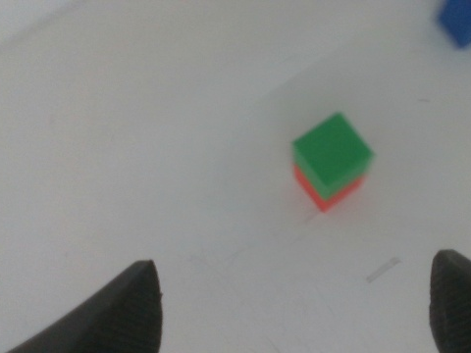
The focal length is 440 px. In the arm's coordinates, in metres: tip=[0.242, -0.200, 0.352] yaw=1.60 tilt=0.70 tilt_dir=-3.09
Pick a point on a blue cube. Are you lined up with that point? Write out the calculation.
Blue cube: pixel (469, 18)
Spot straight below the gripper: (303, 319)
Offset right in the image ≈ 0.185 m
Offset up in the image ≈ 0.291 m
Image right, in the arm's axes = (cos(yaw), sin(yaw)) = (cos(1.60), sin(1.60)) = (-0.029, 1.000)
Image up, in the arm's axes = (-sin(yaw), cos(yaw)) = (-1.000, -0.029)
Move = offset right × image right + offset up × image up = 0.185 × (-0.029, 1.000) + 0.291 × (-1.000, -0.029) = (-0.296, 0.177) m
Target = tip + move = (0.242, -0.200) + (-0.296, 0.177) = (-0.054, -0.023) m
Distance to move = √((-0.296)² + 0.177²) = 0.345 m
Lined up (within 0.02 m)? 0.345 ≥ 0.02, so no
